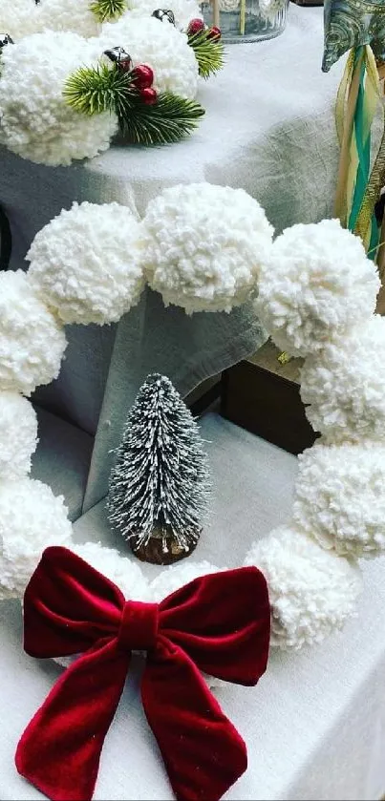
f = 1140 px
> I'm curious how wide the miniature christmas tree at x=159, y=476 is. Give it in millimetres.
70
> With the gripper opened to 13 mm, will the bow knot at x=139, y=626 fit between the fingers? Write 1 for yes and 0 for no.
0
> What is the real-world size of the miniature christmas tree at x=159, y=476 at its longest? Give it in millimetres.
137
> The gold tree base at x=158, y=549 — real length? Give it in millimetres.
48
